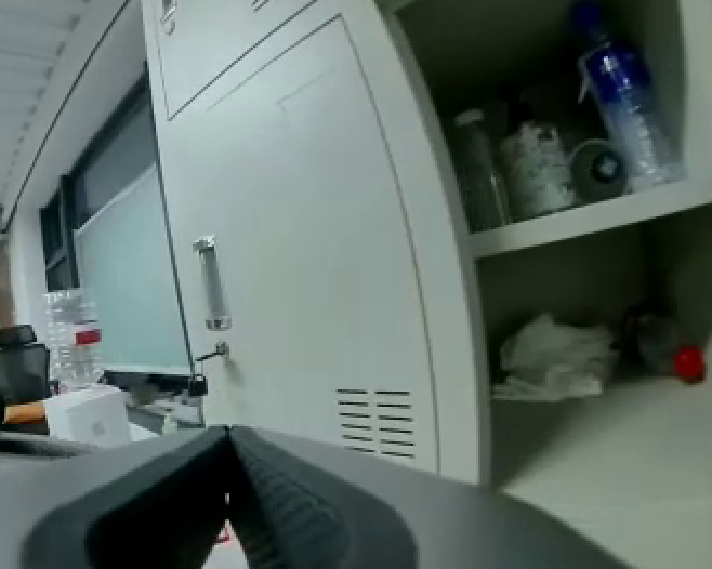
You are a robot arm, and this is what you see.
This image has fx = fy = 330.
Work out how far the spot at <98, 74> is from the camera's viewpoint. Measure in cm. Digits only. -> 134.8
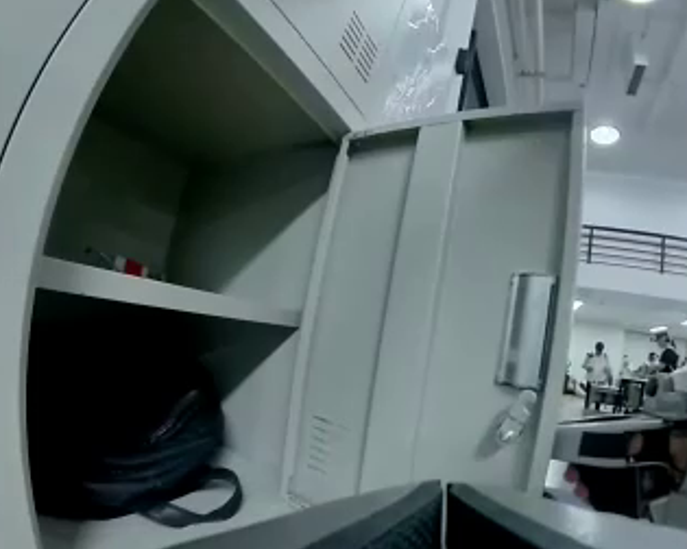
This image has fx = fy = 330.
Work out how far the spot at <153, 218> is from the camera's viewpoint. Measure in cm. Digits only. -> 59.9
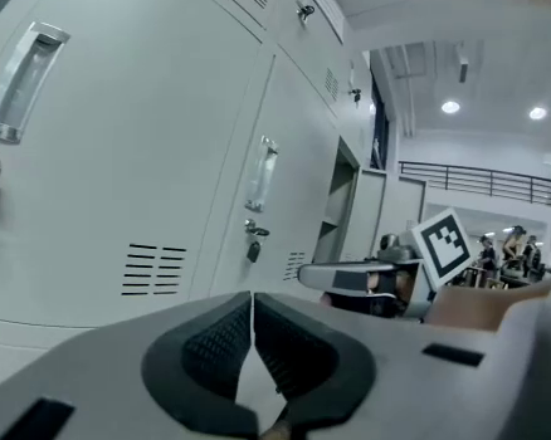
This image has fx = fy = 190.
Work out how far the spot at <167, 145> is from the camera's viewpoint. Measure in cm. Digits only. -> 16.4
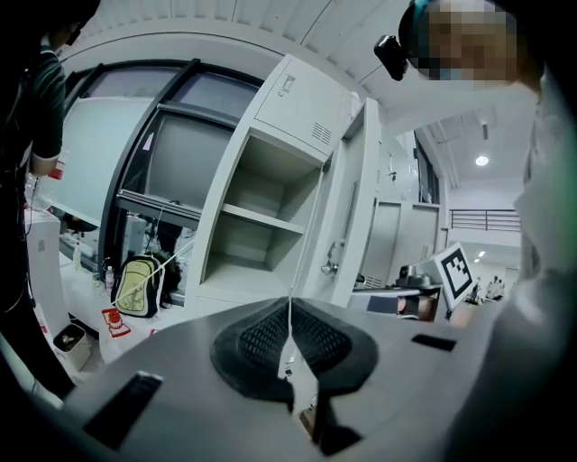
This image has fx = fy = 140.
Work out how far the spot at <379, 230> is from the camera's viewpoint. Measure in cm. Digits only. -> 50.2
